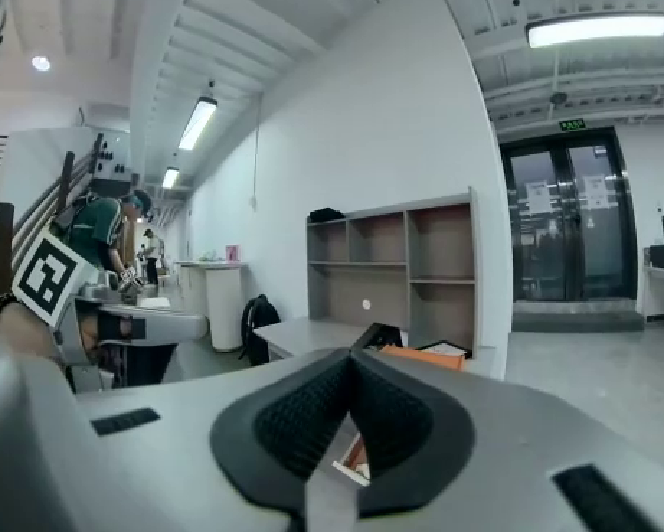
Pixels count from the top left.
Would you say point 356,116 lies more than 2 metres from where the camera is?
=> no
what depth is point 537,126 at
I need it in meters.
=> 1.66
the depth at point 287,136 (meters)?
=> 1.55
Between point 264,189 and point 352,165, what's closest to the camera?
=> point 352,165
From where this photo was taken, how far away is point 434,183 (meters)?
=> 0.82
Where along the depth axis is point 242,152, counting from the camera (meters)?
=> 2.19
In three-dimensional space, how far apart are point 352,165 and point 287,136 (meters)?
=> 0.80
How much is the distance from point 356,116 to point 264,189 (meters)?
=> 1.08
